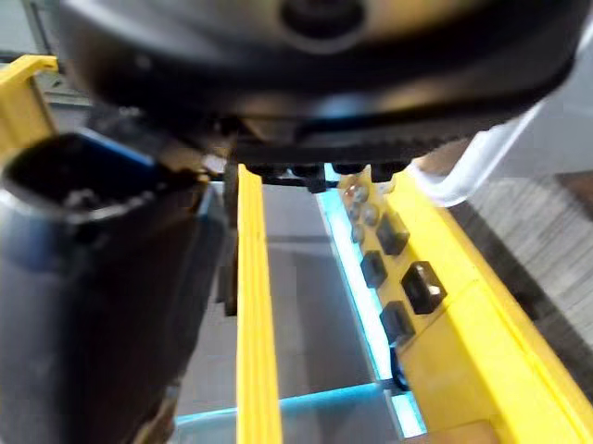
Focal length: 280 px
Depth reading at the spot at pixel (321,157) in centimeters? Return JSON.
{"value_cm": 6.8}
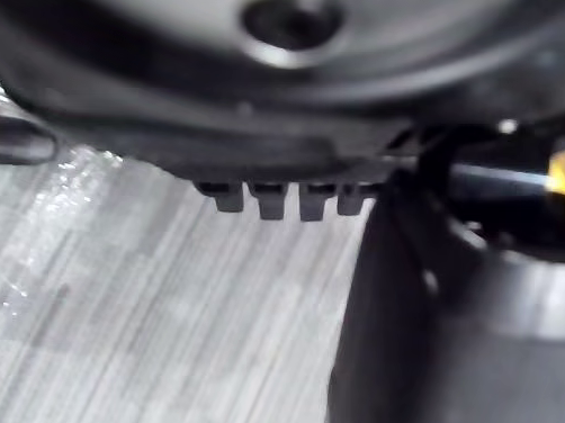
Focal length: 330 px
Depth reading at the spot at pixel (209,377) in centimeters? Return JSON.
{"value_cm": 69.6}
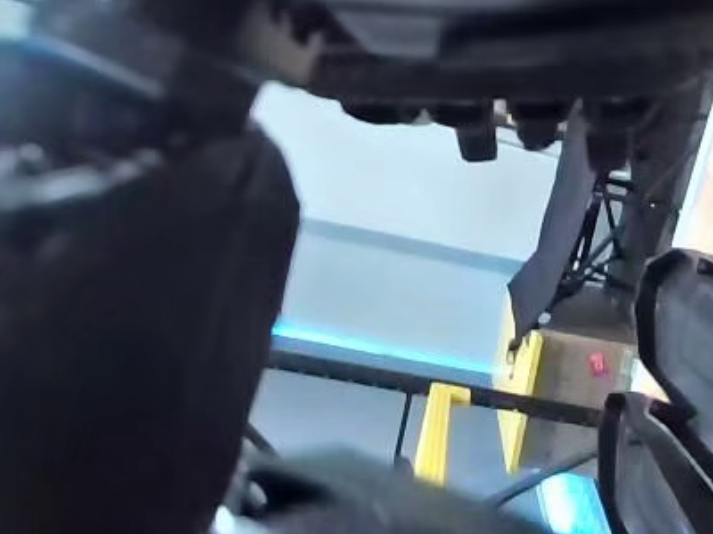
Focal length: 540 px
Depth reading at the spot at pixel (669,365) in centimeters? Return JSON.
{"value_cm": 41.4}
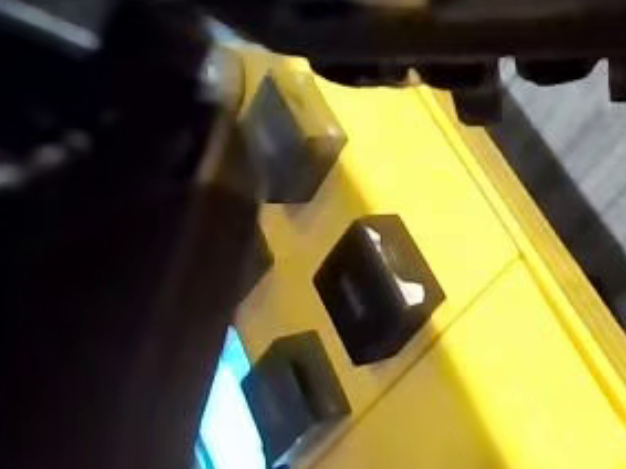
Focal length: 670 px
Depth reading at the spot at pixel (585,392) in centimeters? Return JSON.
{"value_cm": 50.7}
